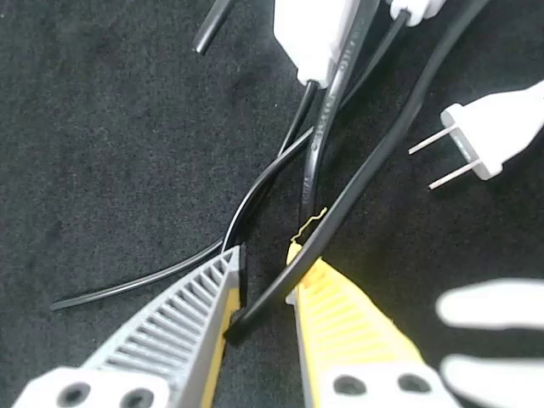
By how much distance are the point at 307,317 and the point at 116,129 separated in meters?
0.101

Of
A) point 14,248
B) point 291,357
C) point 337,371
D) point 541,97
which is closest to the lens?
point 337,371

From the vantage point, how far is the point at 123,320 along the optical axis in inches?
5.67

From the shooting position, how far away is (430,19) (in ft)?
0.421

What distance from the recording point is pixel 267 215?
0.136m

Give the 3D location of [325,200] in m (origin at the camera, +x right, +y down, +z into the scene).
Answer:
(0.021, 0.000, 0.133)

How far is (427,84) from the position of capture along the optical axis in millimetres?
122

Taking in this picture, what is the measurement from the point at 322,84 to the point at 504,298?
8.8 cm

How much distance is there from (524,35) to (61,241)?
17.8 cm

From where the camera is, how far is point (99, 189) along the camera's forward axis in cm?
14.8

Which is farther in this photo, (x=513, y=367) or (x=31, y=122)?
(x=31, y=122)

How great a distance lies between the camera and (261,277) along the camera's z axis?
5.35 inches

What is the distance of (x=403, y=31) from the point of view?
0.426 feet

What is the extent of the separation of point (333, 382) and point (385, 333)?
0.021m

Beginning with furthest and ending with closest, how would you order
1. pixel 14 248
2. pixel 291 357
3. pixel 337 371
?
pixel 14 248 → pixel 291 357 → pixel 337 371

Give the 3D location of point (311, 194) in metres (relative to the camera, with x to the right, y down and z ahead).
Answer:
(0.014, -0.001, 0.108)

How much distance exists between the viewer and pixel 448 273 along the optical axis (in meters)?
0.125

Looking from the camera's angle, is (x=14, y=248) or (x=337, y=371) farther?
(x=14, y=248)

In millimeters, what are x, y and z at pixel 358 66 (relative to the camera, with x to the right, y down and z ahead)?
(32, -44, 130)

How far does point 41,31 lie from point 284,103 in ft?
0.340

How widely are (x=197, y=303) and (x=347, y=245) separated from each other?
57 mm

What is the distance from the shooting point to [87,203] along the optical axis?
14.8 centimetres
